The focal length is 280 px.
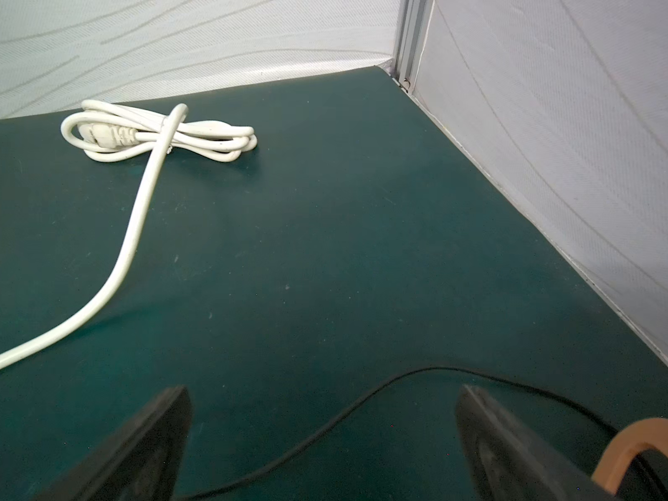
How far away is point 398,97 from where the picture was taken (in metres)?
0.37

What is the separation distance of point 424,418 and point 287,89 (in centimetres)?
37.0

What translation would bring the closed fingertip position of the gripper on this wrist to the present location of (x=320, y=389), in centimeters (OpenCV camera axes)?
(-0.2, 2.6, 6.8)

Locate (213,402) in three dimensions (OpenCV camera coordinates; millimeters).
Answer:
(-68, 79, 155)

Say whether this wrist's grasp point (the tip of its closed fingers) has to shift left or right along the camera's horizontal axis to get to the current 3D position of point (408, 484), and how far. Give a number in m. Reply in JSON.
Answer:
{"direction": "right", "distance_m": 0.043}

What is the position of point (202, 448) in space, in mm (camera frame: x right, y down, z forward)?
(-68, 95, 143)

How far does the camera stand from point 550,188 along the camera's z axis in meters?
0.29

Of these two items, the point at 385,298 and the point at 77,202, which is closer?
the point at 385,298

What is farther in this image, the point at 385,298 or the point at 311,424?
the point at 385,298

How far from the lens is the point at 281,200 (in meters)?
0.25

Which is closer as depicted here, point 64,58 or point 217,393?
point 217,393

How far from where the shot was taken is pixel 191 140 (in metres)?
0.25

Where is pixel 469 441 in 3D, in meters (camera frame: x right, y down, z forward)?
(0.044, 0.059, 0.097)

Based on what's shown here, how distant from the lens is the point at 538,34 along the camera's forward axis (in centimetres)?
26.7

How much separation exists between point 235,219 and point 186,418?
0.16m

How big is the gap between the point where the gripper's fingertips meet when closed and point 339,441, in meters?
0.07

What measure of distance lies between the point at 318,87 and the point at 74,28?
0.908 feet

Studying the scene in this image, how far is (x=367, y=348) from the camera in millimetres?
180

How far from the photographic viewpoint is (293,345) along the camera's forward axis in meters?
0.18

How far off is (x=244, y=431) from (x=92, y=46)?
0.41 metres

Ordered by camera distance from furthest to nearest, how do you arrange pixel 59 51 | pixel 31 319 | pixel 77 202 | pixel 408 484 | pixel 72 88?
pixel 72 88
pixel 59 51
pixel 77 202
pixel 31 319
pixel 408 484

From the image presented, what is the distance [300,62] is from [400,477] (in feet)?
1.40

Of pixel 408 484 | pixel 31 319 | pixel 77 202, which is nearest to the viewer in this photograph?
pixel 408 484

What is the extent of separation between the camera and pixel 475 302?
20.6 cm

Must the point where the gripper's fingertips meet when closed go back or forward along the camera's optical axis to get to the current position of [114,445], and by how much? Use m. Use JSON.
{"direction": "back", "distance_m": 0.025}

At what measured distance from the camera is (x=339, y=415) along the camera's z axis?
15.7 cm

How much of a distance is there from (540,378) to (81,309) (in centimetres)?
28.9
